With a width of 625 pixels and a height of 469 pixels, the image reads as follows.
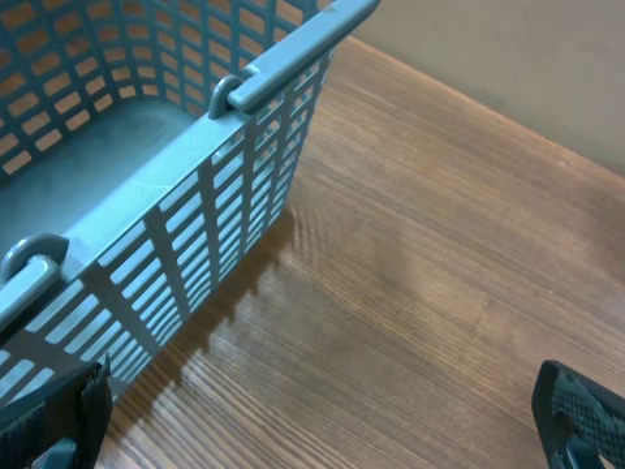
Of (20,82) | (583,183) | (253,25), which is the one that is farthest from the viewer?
(583,183)

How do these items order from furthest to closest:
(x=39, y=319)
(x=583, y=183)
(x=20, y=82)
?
(x=583, y=183) → (x=20, y=82) → (x=39, y=319)

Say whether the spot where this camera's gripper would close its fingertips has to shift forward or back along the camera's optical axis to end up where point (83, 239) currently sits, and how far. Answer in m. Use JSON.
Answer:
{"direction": "forward", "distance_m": 0.050}

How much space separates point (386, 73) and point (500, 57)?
0.16 metres

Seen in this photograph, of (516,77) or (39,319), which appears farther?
(516,77)

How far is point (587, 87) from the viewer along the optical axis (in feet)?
1.74

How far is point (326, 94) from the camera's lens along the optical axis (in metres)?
0.58

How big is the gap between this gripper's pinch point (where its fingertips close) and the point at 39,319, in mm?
132

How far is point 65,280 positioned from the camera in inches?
5.43

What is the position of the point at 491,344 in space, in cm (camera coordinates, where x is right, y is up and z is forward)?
(18.6, -11.5, 43.2)

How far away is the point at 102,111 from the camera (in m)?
0.46

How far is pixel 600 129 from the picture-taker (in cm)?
55.9

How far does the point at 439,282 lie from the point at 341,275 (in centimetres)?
10.9

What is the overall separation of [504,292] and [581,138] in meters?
0.29

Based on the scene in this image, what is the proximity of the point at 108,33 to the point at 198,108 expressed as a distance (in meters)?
0.11

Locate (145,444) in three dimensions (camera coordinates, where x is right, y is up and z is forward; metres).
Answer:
(-0.140, -0.177, 0.355)

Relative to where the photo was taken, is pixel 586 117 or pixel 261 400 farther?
pixel 586 117

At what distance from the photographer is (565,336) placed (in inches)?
17.53

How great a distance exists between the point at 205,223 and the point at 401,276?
0.26m

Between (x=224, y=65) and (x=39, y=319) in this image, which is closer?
(x=39, y=319)

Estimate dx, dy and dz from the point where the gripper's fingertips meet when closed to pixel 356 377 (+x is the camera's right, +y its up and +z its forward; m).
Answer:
(0.040, -0.102, 0.307)

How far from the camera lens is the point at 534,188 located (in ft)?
1.78

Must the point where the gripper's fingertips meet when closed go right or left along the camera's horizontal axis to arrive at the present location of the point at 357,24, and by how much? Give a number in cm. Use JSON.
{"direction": "right", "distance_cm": 2.2}

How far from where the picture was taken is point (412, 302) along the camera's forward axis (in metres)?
0.45

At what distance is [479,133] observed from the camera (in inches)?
22.85

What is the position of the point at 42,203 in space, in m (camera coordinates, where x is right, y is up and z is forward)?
(-0.265, 0.030, 0.418)

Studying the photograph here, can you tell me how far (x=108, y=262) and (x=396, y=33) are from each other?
577 mm
